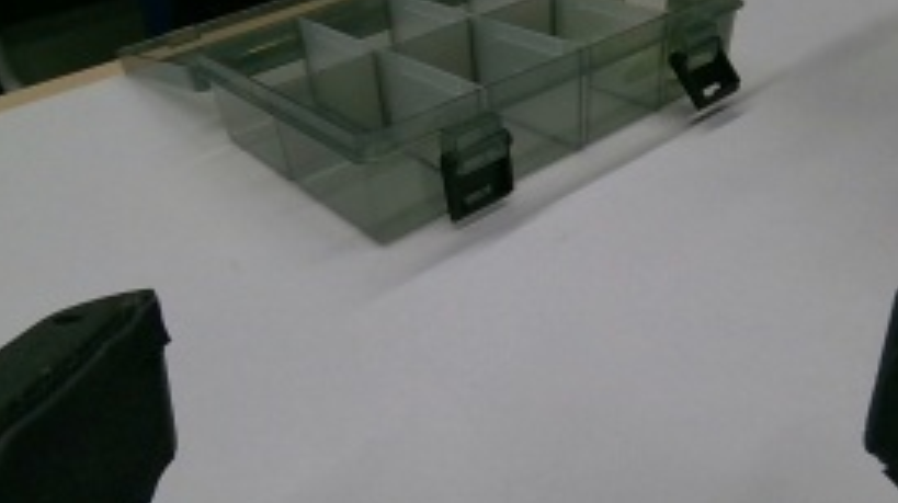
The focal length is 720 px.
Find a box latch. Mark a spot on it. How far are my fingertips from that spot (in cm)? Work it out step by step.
Where the fingertips would meet: at (531, 360), depth ~ 11.4 cm
Box latch: at (478, 169), depth ~ 24.0 cm
Forward = object depth - fingertip depth = 24.0 - 11.4 = 12.6 cm
Right of the fingertips ~ -0.7 cm
Down from the fingertips ~ -5.6 cm
Total distance = sqrt(forward**2 + right**2 + down**2) = sqrt(12.6**2 + (-0.7)**2 + (-5.6)**2) = 13.8 cm
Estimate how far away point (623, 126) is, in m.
0.299
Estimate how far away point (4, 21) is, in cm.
137.0
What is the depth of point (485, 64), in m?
0.304
